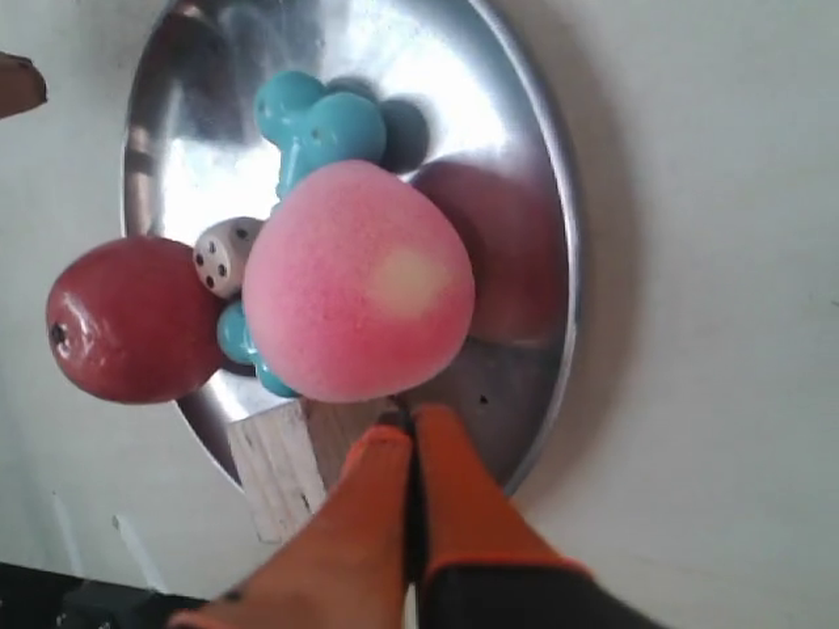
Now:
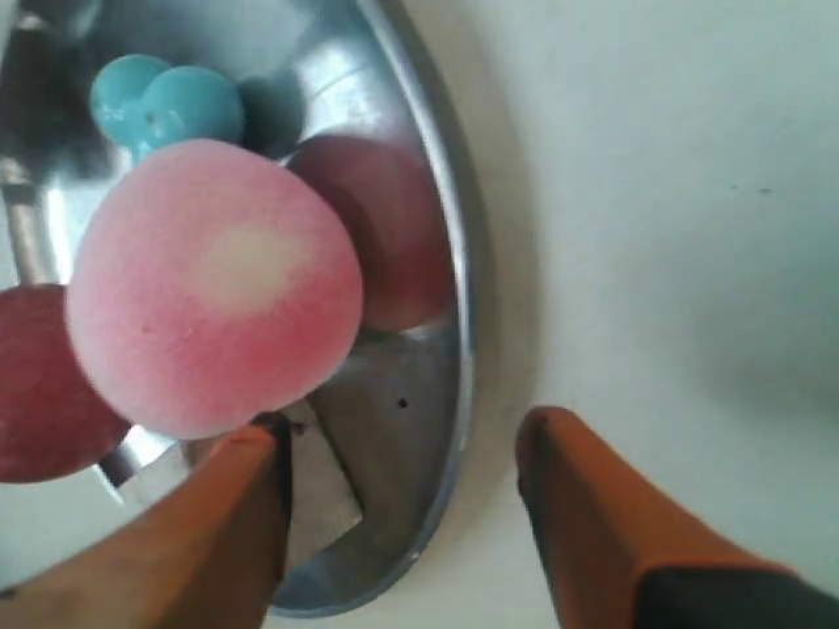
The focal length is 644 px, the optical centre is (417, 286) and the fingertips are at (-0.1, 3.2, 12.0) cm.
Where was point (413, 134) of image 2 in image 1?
[537, 175]
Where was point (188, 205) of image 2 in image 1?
[367, 226]
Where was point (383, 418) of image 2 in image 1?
[465, 409]
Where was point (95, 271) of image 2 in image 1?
[286, 264]
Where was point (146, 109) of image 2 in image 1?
[312, 125]
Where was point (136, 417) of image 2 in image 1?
[295, 381]
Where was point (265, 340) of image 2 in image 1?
[411, 339]
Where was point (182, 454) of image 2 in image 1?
[302, 411]
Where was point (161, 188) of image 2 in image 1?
[346, 208]
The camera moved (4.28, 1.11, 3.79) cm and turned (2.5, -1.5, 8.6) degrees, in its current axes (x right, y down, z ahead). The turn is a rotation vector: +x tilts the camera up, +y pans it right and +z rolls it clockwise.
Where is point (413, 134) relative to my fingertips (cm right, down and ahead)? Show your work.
Match in image 1: (537, 175)
Lens distortion: small
Corrected for the turn = (537, 175) rotated by (-2.5, 1.5, -8.6) degrees = (538, 185)
Parallax in x = 538 - 413 = 125 px
Pixels from centre = 538 - 417 = 121 px
Depth = (focal length * move right - pixels from centre * move ahead) / parallax = (644 * 4.28 - 121 * 3.79) / 125 = (2756.32 - 458.59) / 125 = 2297.73 / 125 = 18.4 cm
Right of the camera = (x - centre x) * depth / focal length = (413 - 417) * 18.4 / 644 = -0.1 cm
Down from the camera = (y - centre y) * depth / focal length = (134 - 286) * 18.4 / 644 = -4.3 cm
From the fingertips = (right, down, depth) - fingertips = (-0.1, -4.3, 18.4) - (-0.1, 3.2, 12.0) = (0.0, -7.5, 6.4) cm
Would closing now pinch that exact spot? no
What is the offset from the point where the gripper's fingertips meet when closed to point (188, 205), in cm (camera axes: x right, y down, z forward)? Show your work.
Match in image 1: (367, 226)
Lens distortion: small
Corrected for the turn = (367, 226) rotated by (-2.5, 1.5, -8.6) degrees = (378, 261)
Parallax in x = 378 - 188 = 190 px
Pixels from centre = 378 - 417 = -39 px
Depth = (focal length * move right - pixels from centre * move ahead) / parallax = (644 * 4.28 - (-39) * 3.79) / 190 = (2756.32 - (-147.81)) / 190 = 2904.13 / 190 = 15.3 cm
Right of the camera = (x - centre x) * depth / focal length = (188 - 417) * 15.3 / 644 = -5.4 cm
Down from the camera = (y - centre y) * depth / focal length = (205 - 286) * 15.3 / 644 = -1.9 cm
From the fingertips = (right, down, depth) - fingertips = (-5.4, -1.9, 15.3) - (-0.1, 3.2, 12.0) = (-5.3, -5.1, 3.3) cm
Would closing now pinch that exact spot? no
